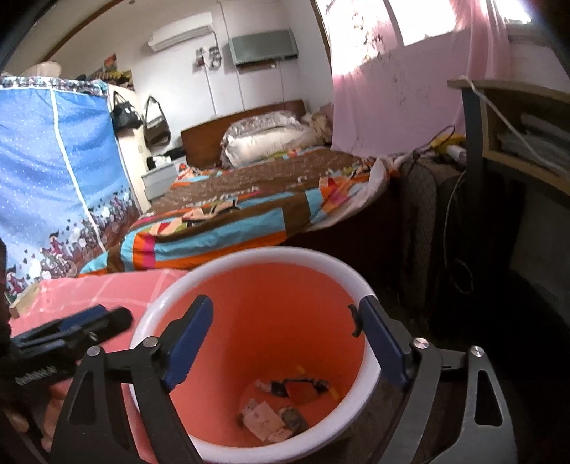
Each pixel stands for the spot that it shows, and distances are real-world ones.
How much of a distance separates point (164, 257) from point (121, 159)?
1.607 metres

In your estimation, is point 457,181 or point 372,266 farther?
point 372,266

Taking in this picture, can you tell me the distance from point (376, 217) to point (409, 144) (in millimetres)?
587

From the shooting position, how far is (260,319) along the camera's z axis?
0.348 meters

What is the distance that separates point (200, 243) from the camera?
57.7 cm

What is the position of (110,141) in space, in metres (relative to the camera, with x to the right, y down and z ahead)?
(-1.444, -0.813, 1.279)

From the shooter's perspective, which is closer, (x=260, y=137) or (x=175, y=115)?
(x=260, y=137)

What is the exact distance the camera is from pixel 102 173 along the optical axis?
1159 mm

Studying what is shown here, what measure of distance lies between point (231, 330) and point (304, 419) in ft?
0.725

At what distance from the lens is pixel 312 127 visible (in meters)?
1.830

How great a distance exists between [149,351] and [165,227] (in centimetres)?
67.2

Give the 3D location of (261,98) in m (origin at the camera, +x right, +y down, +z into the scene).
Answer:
(-0.240, -1.587, 2.119)

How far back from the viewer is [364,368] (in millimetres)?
140

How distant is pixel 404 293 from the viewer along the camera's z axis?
0.650 m

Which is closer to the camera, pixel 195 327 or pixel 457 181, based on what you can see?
pixel 195 327

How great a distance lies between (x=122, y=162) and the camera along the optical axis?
1497 mm

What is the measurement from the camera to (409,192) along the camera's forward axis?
53.4 cm

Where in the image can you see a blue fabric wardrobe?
(53, 178)
